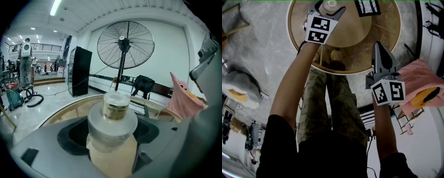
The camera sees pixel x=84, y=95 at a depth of 1.237 m.
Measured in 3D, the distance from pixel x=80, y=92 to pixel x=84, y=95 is 0.127 m.
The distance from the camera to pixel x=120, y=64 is 0.661 m.
